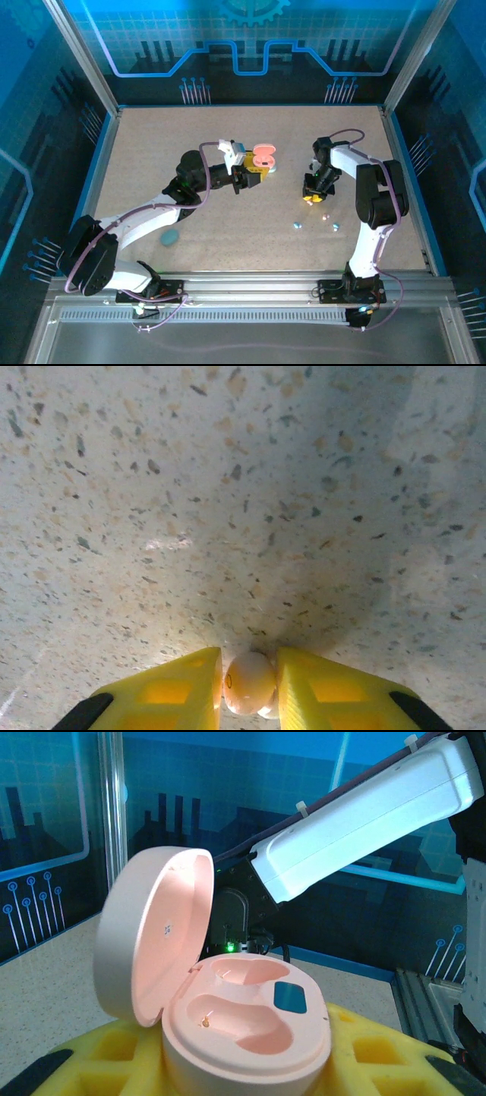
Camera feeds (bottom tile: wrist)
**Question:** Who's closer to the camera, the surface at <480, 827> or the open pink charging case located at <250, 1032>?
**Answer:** the open pink charging case located at <250, 1032>

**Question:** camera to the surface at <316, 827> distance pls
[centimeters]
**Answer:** 23.9 centimeters

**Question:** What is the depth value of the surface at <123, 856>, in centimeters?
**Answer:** 76.3 centimeters

